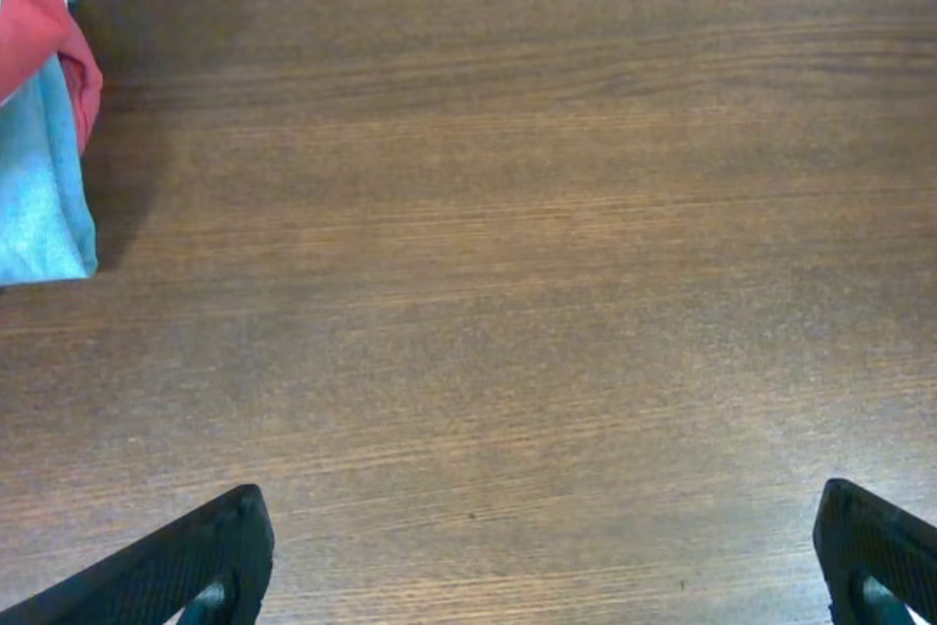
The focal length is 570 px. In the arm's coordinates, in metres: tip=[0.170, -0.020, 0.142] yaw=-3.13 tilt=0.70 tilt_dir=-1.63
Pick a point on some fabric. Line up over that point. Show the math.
Fabric: pixel (44, 228)
Where the gripper would land: (523, 478)
Gap right in the image ≈ -0.195 m
Gap up in the image ≈ 0.095 m
Image right, in the arm's axes = (cos(yaw), sin(yaw)) = (cos(-3.13), sin(-3.13)) = (-1.000, -0.012)
Image up, in the arm's axes = (-sin(yaw), cos(yaw)) = (0.012, -1.000)
Move = gap right × image right + gap up × image up = -0.195 × (-1.000, -0.012) + 0.095 × (0.012, -1.000) = (0.196, -0.093) m
New position = tip + move = (0.170, -0.020) + (0.196, -0.093) = (0.366, -0.113) m
Distance to move = √(0.196² + (-0.093)²) = 0.217 m
Lined up to begin with (within 0.02 m)? 0.217 ≥ 0.02, so no
